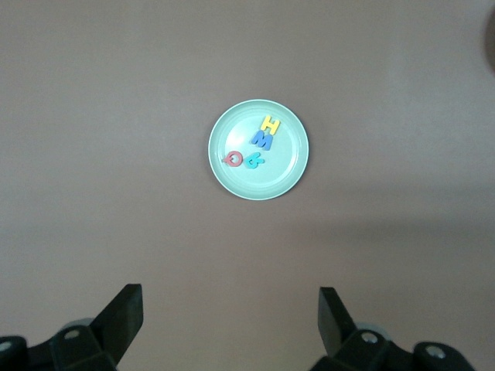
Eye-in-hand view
To pick up the mint green plate, how wide is it across? Round it. Say it as you would aloud.
Twenty centimetres.
